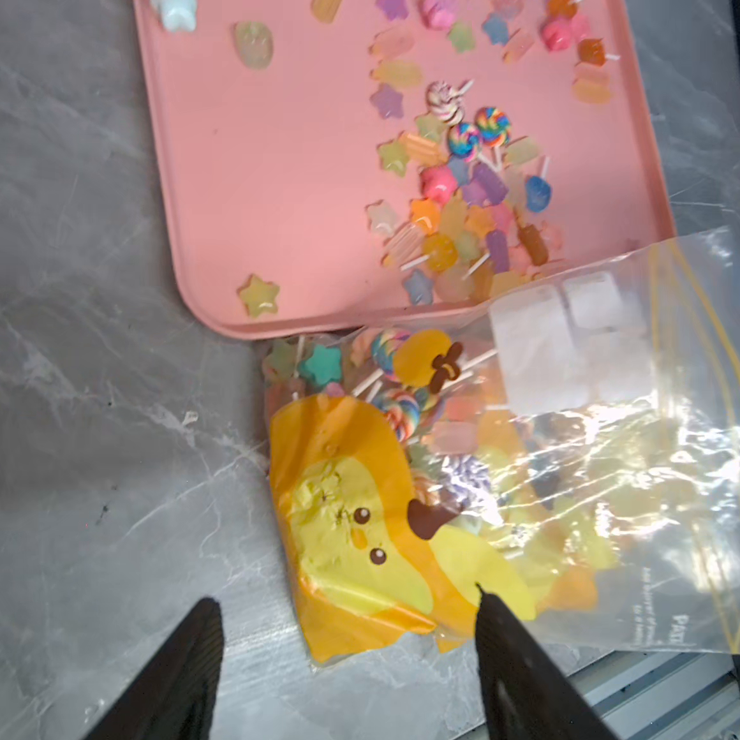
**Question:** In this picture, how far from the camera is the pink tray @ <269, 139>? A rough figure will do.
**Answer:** ~25 cm

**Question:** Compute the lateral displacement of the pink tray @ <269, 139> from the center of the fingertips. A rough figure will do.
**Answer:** left 5 cm

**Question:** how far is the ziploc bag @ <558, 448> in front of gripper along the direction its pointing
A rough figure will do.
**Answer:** ~8 cm

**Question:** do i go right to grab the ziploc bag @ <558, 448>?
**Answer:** yes

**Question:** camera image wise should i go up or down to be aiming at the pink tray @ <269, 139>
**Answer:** up

